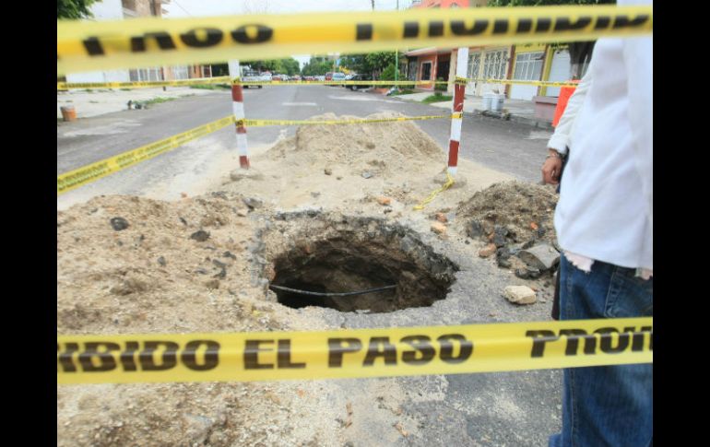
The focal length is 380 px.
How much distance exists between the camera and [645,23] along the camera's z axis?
0.95 meters

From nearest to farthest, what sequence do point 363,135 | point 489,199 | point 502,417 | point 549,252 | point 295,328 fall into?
point 502,417
point 295,328
point 549,252
point 489,199
point 363,135

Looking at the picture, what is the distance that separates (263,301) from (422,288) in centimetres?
201

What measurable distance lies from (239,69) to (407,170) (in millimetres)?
2646

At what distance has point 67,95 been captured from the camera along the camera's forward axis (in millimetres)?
19125

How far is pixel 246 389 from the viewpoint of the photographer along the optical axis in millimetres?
1869

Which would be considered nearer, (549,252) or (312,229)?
(549,252)

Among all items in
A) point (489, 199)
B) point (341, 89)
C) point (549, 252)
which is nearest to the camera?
point (549, 252)

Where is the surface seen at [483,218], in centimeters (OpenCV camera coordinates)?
(132, -5, 386)

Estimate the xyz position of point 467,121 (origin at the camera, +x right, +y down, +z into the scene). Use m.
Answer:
(3.98, -3.64, 13.39)

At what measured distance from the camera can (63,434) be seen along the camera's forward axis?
152 centimetres

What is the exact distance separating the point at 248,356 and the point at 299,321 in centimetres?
153

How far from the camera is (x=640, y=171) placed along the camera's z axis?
0.98 metres

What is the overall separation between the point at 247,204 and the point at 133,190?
1.72 m

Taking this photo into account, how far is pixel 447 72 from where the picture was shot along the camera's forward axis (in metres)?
30.8

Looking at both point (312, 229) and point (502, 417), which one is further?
point (312, 229)

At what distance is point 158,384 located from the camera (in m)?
1.79

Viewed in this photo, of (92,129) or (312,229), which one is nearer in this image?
(312,229)

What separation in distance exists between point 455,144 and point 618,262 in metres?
3.98

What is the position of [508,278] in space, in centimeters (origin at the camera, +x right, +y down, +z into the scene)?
(127, 46, 312)

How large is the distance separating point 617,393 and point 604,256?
1.57 feet

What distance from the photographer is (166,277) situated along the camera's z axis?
258cm

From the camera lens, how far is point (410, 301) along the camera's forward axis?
4.28m
